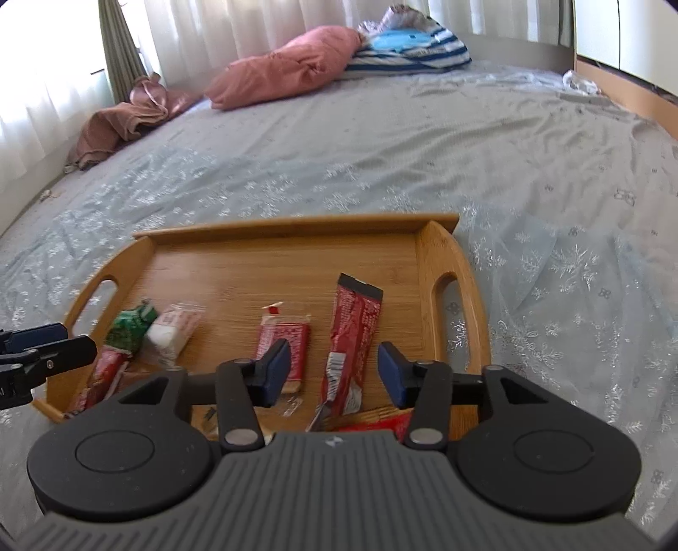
sensor-to-spot at column 543, row 371 distance: 16.6cm.
the spot at column 593, row 200 to the long red stick packet located at column 352, row 335 depth separation: 9.9cm.
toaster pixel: Not visible.
